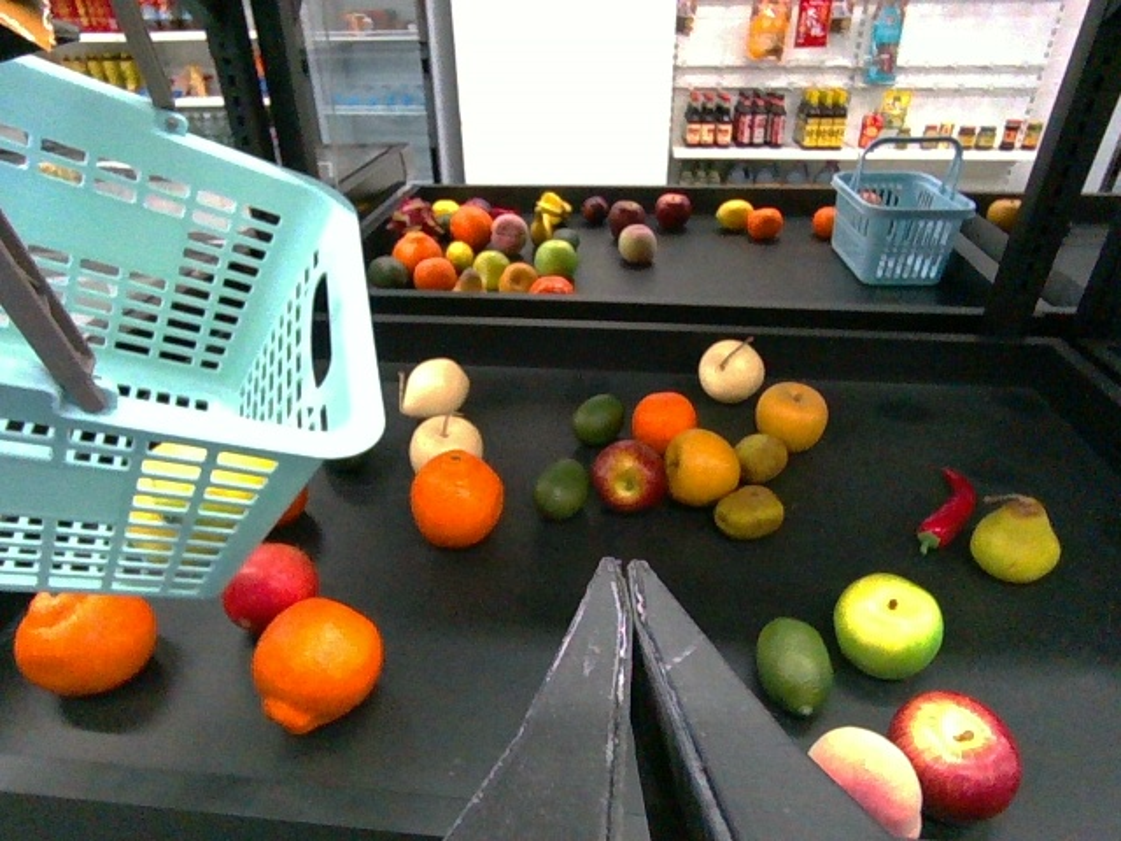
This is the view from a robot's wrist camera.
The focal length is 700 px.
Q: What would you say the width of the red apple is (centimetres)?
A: approx. 7.9cm
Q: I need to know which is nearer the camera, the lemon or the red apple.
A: the red apple
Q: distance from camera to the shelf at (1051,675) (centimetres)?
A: approx. 59.2cm
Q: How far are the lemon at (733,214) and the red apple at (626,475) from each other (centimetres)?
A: approx. 124.4cm
